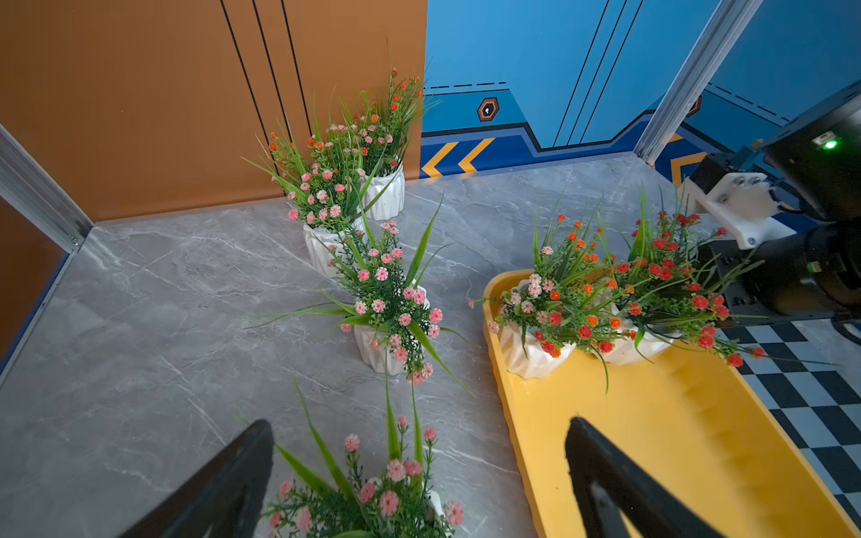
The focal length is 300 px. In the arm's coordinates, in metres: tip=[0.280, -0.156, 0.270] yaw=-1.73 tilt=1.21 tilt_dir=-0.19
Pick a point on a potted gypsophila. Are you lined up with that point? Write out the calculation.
Potted gypsophila: pixel (387, 507)
Where the gripper would land, going straight down: (406, 492)
Offset right in the picture ≈ -0.011 m
Offset up in the picture ≈ -0.007 m
Picture right, in the arm's axes = (cos(yaw), sin(yaw)) = (cos(-1.73), sin(-1.73)) = (-0.159, -0.987)
Picture up, in the arm's axes = (-sin(yaw), cos(yaw)) = (0.987, -0.159)
Move = offset right · picture right + offset up · picture up = -0.011 · (-0.159, -0.987) + (-0.007) · (0.987, -0.159) = (-0.005, 0.012) m
Target = tip + move = (0.280, -0.156) + (-0.005, 0.012) = (0.275, -0.144) m
Distance to move = √((-0.005)² + 0.012²) = 0.013 m
Lined up (within 0.02 m)? 0.013 < 0.02, so yes
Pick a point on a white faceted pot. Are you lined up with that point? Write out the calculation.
White faceted pot: pixel (321, 238)
Where the gripper would land, going straight down: (406, 492)
Offset right in the picture ≈ -0.119 m
Offset up in the picture ≈ 0.268 m
Picture right, in the arm's axes = (cos(yaw), sin(yaw)) = (cos(-1.73), sin(-1.73)) = (-0.159, -0.987)
Picture up, in the arm's axes = (-sin(yaw), cos(yaw)) = (0.987, -0.159)
Move = offset right · picture right + offset up · picture up = -0.119 · (-0.159, -0.987) + 0.268 · (0.987, -0.159) = (0.283, 0.075) m
Target = tip + move = (0.280, -0.156) + (0.283, 0.075) = (0.563, -0.081) m
Distance to move = √(0.283² + 0.075²) = 0.293 m
Lined up (within 0.02 m)? 0.293 ≥ 0.02, so no
